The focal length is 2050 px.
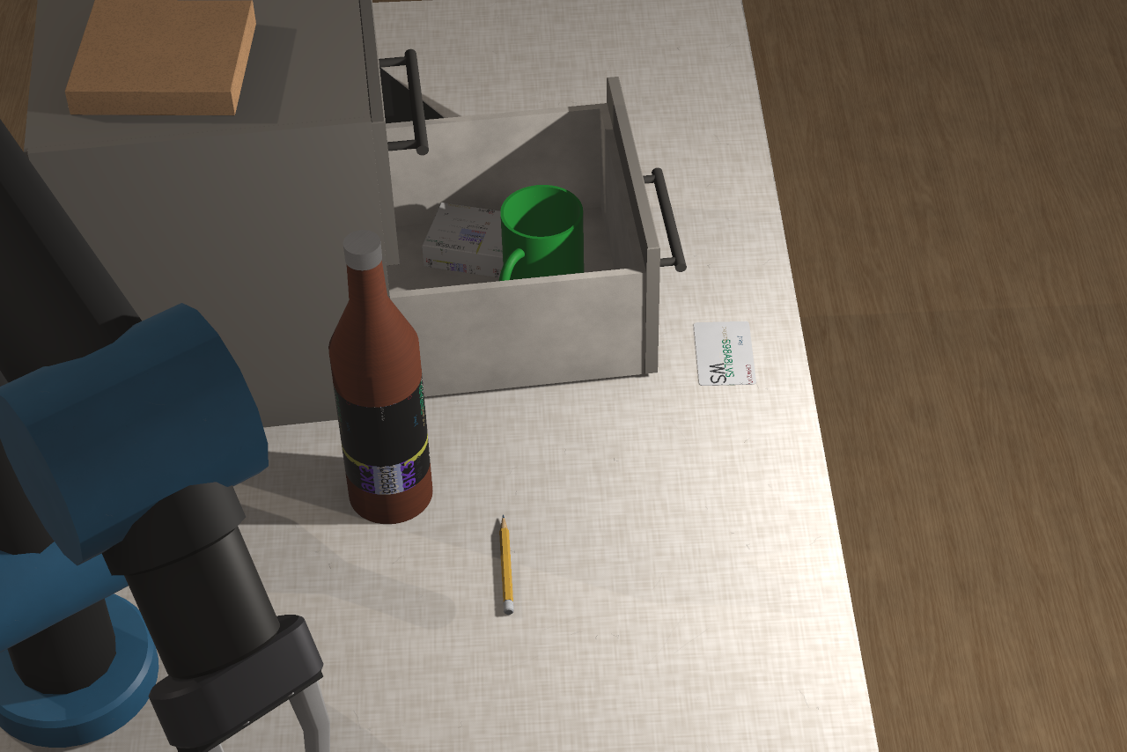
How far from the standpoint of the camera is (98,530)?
112.2 cm

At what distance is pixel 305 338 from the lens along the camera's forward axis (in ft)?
6.05

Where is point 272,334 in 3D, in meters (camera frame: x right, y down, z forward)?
(-0.260, -0.037, 1.834)

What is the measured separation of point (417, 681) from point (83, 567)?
302 millimetres

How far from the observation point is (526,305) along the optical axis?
1.86 m

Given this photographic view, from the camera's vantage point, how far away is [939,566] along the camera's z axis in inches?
101.71

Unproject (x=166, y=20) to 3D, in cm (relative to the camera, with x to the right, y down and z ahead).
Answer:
(-33.7, -30.2, 174.4)

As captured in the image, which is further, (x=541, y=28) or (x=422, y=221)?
(x=541, y=28)

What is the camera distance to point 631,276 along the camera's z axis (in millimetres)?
1857

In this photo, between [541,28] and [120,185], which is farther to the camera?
[541,28]

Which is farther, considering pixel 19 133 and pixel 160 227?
pixel 19 133

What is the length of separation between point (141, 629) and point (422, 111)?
513 mm

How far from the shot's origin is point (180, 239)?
68.63 inches

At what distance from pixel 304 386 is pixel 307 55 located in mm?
314

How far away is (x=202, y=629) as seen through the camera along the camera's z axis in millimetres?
1158

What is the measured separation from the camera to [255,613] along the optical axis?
1.17 metres

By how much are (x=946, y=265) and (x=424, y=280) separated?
3.831 ft
